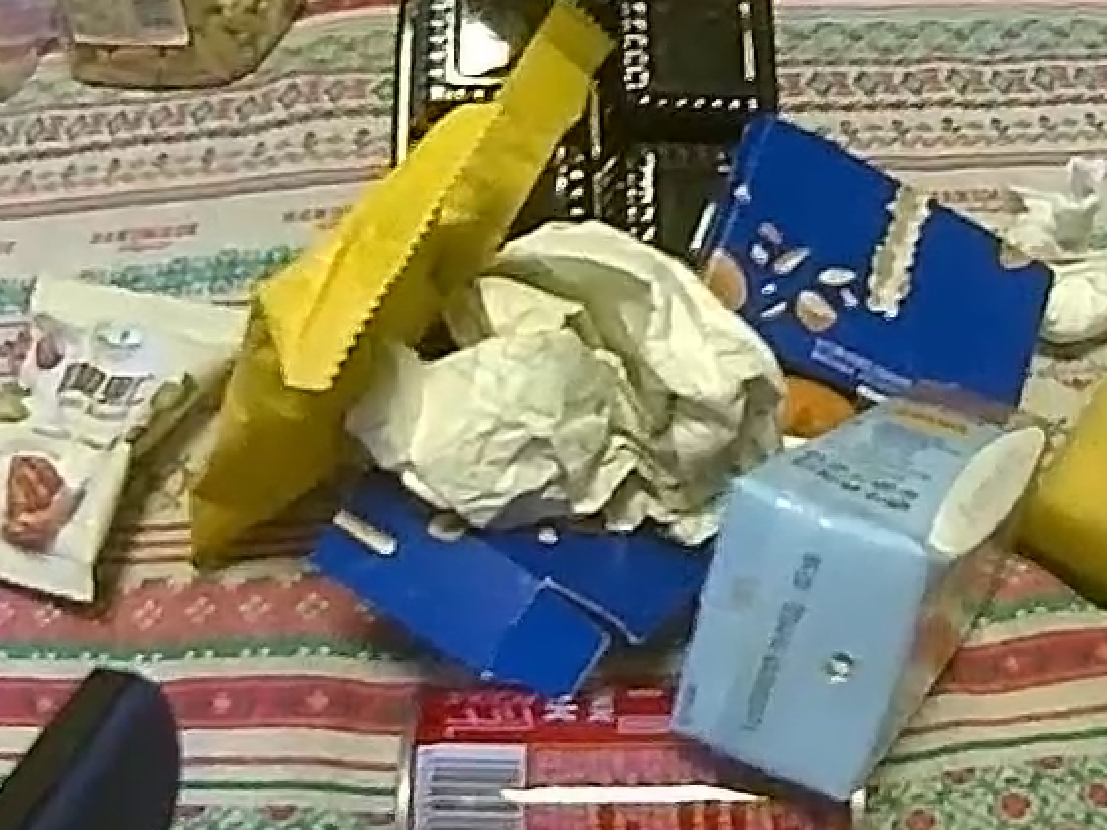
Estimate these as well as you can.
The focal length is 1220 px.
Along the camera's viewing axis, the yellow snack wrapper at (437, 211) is 23.5 centimeters out.
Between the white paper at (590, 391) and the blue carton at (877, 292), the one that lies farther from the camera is the blue carton.
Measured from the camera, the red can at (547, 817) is 20.6 centimeters away.
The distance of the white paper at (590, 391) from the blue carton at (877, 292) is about 8.7 centimeters.
